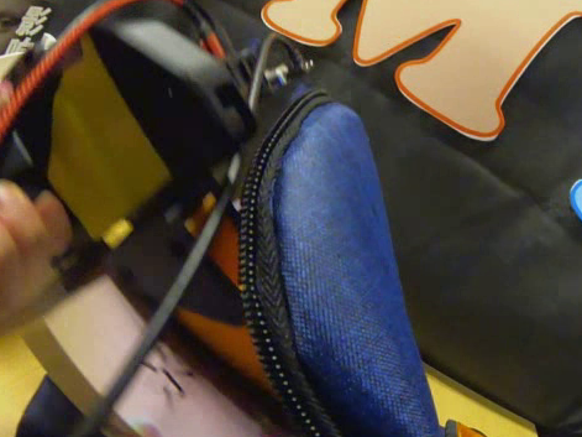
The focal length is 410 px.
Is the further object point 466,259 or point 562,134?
point 466,259

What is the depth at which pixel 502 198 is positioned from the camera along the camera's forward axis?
0.45m

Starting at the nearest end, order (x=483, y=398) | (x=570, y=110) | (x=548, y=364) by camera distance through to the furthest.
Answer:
(x=570, y=110) < (x=548, y=364) < (x=483, y=398)

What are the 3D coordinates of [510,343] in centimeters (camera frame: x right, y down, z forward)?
(30.3, 20.3, 47.4)

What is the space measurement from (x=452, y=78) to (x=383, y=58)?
0.10 m

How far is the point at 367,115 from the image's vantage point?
50.0 cm

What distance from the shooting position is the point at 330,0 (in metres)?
0.48

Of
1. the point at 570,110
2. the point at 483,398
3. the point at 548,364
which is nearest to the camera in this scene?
the point at 570,110

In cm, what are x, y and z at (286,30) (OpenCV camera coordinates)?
(-3.2, -30.0, 51.5)

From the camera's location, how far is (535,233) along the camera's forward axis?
17.07 inches

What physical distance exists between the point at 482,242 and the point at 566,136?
193mm

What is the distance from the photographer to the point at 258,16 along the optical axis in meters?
0.54

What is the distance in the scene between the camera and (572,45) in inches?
14.37

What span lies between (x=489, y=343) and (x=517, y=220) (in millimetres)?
210

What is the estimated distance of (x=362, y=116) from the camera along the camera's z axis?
1.651ft

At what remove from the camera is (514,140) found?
42.5 cm

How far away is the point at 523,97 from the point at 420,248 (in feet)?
0.86

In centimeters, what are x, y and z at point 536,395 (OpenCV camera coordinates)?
(36.1, 31.5, 46.9)

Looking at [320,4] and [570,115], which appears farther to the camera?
[320,4]

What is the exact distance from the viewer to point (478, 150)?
0.45 m

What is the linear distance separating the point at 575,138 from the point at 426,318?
0.35 metres

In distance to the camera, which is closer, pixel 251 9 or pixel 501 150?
pixel 501 150

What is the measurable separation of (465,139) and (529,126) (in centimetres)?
8.4
